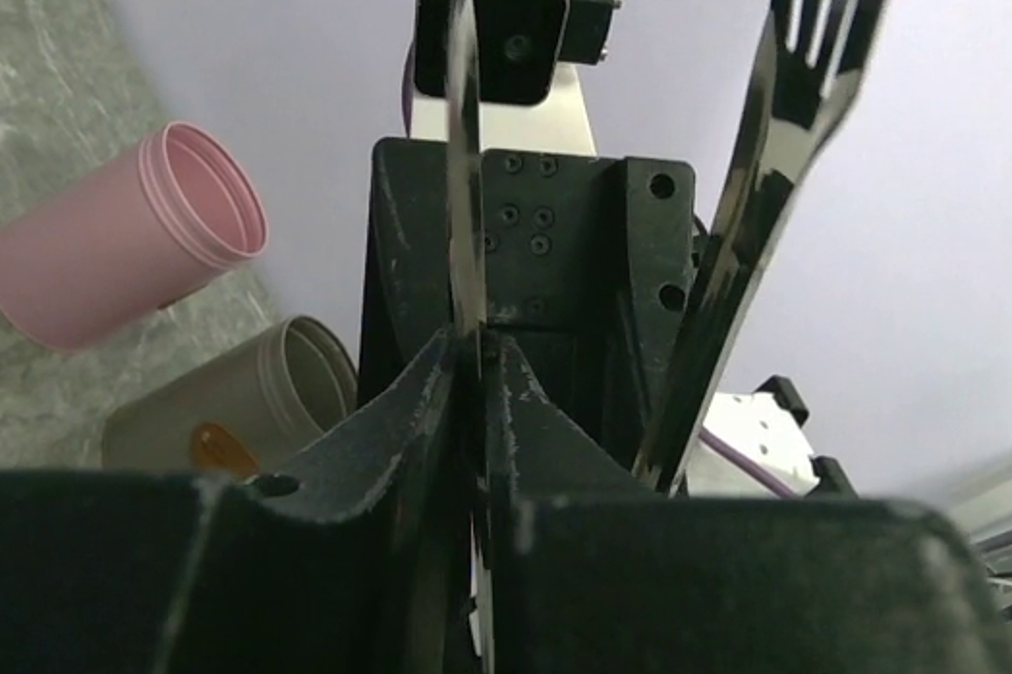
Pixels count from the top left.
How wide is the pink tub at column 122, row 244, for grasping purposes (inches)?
approximately 4.0 inches
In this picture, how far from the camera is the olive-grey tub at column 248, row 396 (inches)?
approximately 19.6 inches
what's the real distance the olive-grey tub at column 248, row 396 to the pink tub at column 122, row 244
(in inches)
approximately 5.0 inches
